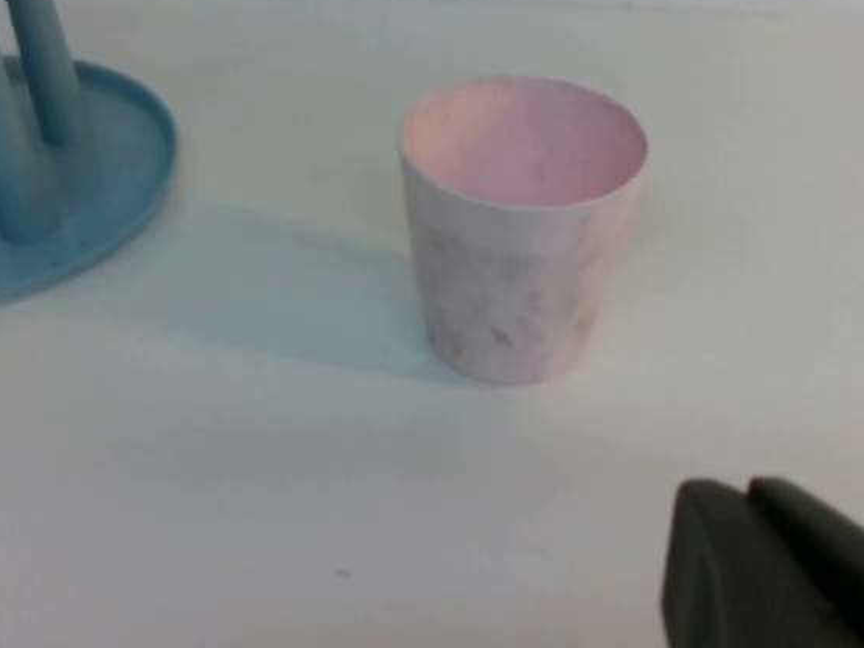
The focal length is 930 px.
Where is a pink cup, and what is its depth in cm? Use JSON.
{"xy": [519, 167], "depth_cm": 33.9}
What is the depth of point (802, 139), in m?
0.46
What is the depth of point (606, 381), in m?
0.34
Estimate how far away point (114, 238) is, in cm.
40.8
